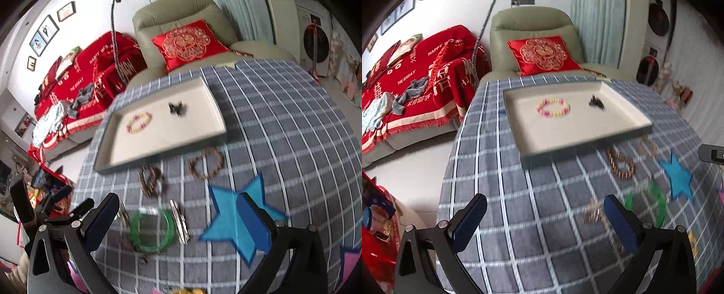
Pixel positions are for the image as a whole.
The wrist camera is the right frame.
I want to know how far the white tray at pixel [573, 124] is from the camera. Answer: Around 25.9cm.
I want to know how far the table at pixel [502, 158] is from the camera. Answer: Around 21.2cm.
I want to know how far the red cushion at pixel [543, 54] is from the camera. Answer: Around 73.1cm.
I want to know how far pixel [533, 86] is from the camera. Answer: Around 31.1cm.
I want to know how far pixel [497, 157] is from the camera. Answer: Around 21.4cm.
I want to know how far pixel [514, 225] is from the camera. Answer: Around 14.9cm.
